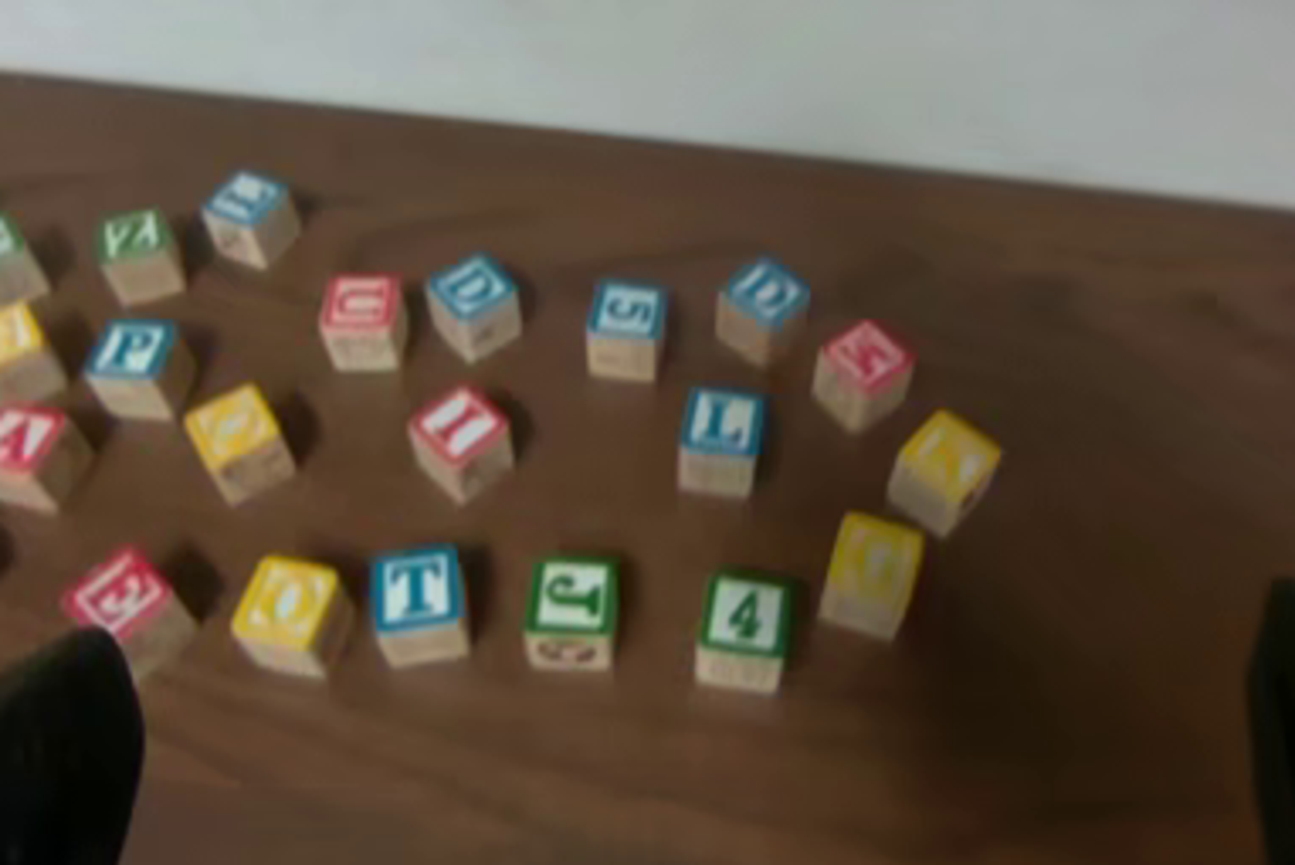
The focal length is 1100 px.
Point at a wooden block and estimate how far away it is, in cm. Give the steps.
Location: (866, 368)
Edges: (827, 410), (894, 343)
Size in the image = sqrt((894 - 827)^2 + (410 - 343)^2) = 95 px
True size: about 4.0 cm
Distance from the camera = focal length * true size / size in the image = 1100 * 4.0 / 95 = 46.3 cm
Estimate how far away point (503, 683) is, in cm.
40.3
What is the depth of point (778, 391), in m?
0.487
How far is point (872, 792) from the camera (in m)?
0.379
